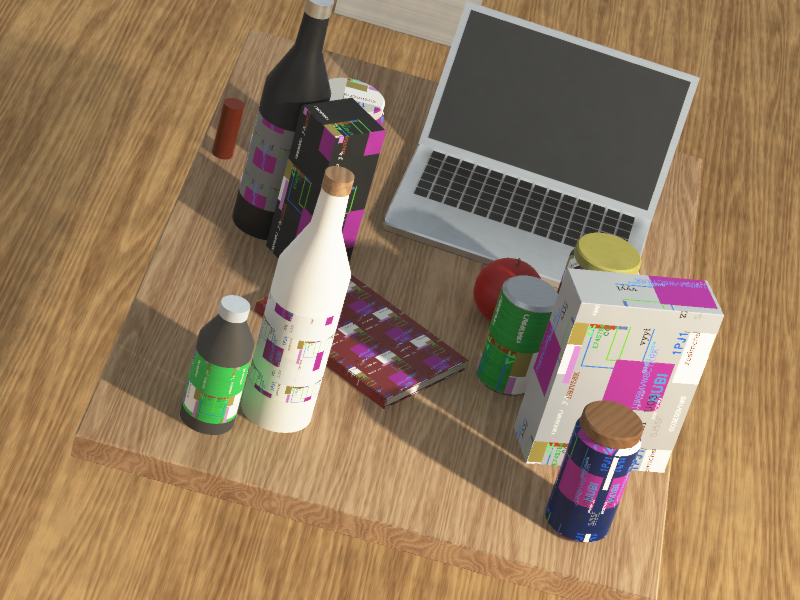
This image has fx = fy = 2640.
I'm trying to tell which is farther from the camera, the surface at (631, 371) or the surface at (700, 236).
The surface at (700, 236)
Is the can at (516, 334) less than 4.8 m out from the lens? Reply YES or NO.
YES
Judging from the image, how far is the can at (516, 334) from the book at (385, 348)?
0.15 m
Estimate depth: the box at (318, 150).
2.92 m
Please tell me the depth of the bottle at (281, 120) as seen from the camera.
2.96 m
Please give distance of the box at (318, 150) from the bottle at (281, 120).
0.07 m
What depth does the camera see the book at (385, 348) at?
2.90 m
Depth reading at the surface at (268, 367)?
2.72 m
